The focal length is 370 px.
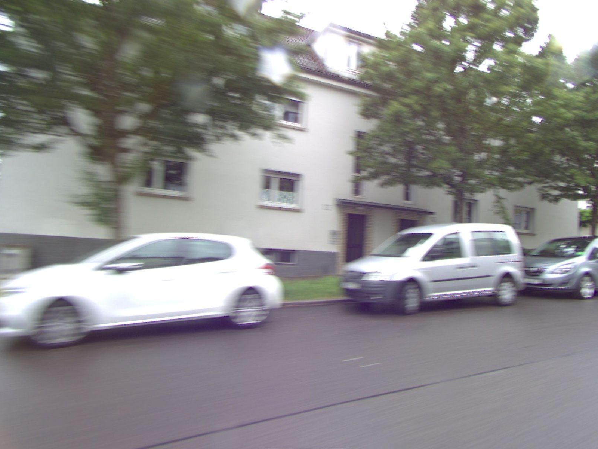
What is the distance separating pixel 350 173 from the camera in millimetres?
13919

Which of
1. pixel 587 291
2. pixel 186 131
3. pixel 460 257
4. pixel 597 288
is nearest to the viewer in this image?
pixel 460 257

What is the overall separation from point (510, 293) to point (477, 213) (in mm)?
9067

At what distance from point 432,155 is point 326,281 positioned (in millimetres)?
4433

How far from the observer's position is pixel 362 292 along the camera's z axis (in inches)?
291

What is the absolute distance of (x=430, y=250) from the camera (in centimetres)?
743

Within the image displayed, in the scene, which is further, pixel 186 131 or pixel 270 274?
pixel 186 131

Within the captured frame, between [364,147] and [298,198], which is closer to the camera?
[364,147]

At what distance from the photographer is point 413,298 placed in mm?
7234

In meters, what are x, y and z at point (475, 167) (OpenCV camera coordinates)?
(5.30, -1.63, 10.95)

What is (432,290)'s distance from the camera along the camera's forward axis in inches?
292

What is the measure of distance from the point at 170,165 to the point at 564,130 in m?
14.8

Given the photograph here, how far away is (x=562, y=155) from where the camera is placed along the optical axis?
15171 millimetres

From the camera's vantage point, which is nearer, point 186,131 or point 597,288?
point 186,131

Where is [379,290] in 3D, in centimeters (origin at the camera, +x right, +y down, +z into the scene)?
(155, 123, 704)

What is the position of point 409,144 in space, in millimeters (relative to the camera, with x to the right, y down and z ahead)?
(3704, -2565, 12238)

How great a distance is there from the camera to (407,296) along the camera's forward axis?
23.4 feet

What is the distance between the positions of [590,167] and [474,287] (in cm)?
1074

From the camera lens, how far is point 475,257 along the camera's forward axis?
25.9ft

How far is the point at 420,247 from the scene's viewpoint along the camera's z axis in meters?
7.43

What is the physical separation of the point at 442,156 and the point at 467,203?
26.7ft

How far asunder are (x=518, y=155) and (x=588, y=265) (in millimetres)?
5791

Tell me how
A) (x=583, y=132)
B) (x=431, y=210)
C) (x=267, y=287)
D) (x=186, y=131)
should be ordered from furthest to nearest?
(x=431, y=210), (x=583, y=132), (x=186, y=131), (x=267, y=287)
